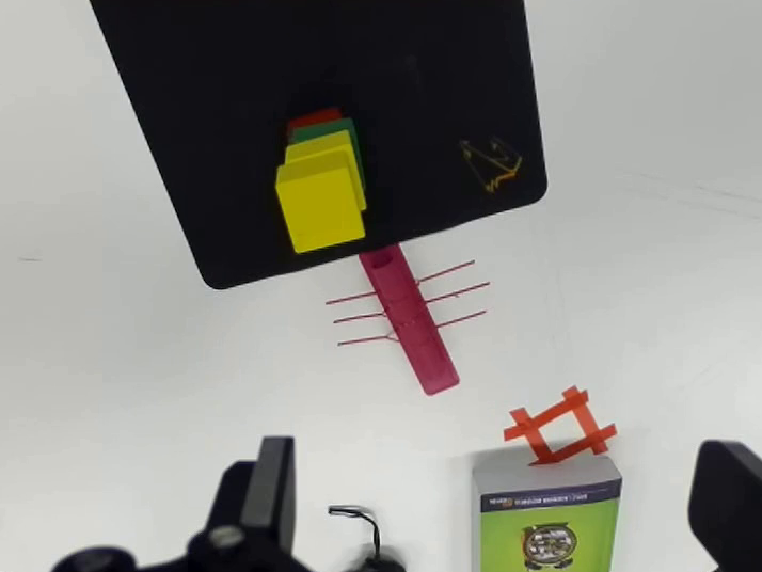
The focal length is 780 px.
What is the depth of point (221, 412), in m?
0.893
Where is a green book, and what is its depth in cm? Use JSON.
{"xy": [545, 514], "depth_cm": 90.4}
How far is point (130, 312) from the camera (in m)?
0.821
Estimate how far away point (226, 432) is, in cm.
90.9
